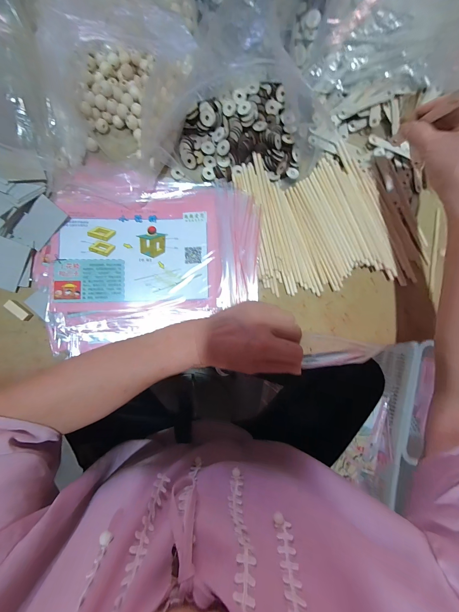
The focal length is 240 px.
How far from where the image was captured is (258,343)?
25.3 cm

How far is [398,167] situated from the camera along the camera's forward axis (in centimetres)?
40.9

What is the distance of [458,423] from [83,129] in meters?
0.558

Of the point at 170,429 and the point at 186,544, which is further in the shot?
the point at 170,429

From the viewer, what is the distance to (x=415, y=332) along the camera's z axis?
0.376 m

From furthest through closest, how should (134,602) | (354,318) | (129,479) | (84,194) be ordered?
(354,318) > (84,194) > (129,479) > (134,602)

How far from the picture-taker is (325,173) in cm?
36.6

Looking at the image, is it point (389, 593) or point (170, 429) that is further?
point (170, 429)

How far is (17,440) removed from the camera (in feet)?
0.734

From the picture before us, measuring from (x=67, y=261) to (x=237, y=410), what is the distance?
873 millimetres

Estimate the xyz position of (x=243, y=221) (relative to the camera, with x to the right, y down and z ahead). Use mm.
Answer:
(17, -115, 333)

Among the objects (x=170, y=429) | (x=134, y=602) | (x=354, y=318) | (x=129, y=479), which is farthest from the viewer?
(x=170, y=429)

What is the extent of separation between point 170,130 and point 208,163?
0.063 m

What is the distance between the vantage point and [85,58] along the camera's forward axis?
30.6cm

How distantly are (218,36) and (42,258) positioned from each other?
39.3 cm

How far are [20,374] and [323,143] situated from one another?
52.6 cm

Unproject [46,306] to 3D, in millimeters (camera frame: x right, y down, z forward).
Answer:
(-235, 0, 301)

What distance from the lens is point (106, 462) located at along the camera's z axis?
0.968 feet

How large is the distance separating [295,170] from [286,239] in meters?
0.105

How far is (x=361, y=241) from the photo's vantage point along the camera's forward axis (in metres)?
0.369

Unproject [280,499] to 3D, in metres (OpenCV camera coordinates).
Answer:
(0.053, 0.204, 0.257)

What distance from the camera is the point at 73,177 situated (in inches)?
12.42

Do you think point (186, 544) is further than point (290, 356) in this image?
No
